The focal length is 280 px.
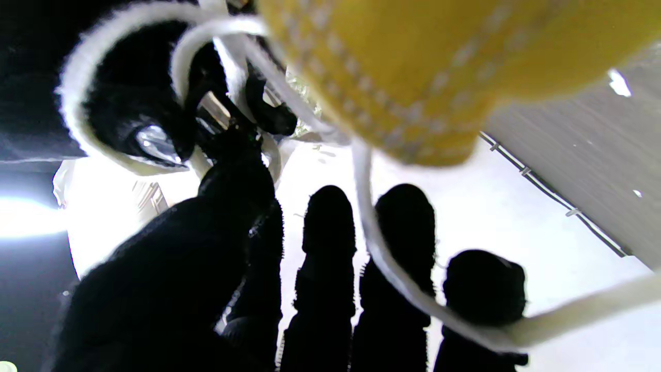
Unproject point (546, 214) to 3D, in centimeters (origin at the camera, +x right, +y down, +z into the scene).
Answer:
(28.5, 1.7, 35.1)

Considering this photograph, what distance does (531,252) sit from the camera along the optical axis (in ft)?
1.161

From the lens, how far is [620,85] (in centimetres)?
10.2

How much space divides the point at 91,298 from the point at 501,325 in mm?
103

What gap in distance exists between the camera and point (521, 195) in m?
0.367

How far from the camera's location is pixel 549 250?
346mm

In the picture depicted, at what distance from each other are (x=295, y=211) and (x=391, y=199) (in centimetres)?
42.2

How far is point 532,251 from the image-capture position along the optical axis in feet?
1.160

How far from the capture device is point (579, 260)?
330 millimetres

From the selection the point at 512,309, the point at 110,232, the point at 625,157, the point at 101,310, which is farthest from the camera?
the point at 110,232

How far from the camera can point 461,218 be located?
39.8cm

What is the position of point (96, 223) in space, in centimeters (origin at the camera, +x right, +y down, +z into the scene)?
(-68.5, 6.8, 85.7)

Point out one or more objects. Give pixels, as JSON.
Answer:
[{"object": "strand", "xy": [368, 228]}]

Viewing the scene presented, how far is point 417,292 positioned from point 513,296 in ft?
0.091

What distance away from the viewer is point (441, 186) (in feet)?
1.372

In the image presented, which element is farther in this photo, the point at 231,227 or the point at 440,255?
the point at 440,255

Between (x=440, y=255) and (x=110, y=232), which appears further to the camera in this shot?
(x=110, y=232)
